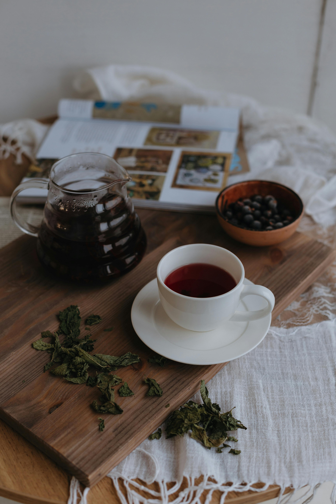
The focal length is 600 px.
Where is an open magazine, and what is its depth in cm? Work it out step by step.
Pixel: (151, 149)
Endpoints: (47, 137), (246, 160)
Size in the image = sqrt((246 - 47)**2 + (160 - 137)**2) = 200 px
True size ~ 33.9 cm
Distance from the camera = focal length * true size / size in the image = 600 * 33.9 / 200 = 101.7 cm
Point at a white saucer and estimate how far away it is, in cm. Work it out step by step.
Pixel: (193, 339)
Endpoints: (132, 323), (262, 338)
Size in the image = sqrt((262 - 132)**2 + (338 - 323)**2) = 131 px
True size ~ 14.3 cm
Distance from the camera = focal length * true size / size in the image = 600 * 14.3 / 131 = 65.5 cm
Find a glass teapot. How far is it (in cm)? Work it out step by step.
Pixel: (86, 219)
Endpoints: (65, 158), (106, 277)
Size in the image = sqrt((106 - 65)**2 + (277 - 158)**2) = 126 px
True size ~ 15.2 cm
Distance from the camera = focal length * true size / size in the image = 600 * 15.2 / 126 = 72.4 cm
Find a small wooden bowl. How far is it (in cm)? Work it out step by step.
Pixel: (263, 191)
Endpoints: (215, 206), (302, 214)
Size in the image = sqrt((302 - 215)**2 + (214 - 206)**2) = 87 px
True size ~ 11.7 cm
Distance from the camera = focal length * true size / size in the image = 600 * 11.7 / 87 = 80.7 cm
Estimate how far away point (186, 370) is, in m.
0.647
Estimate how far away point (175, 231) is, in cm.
82.8
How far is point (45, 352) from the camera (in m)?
0.669
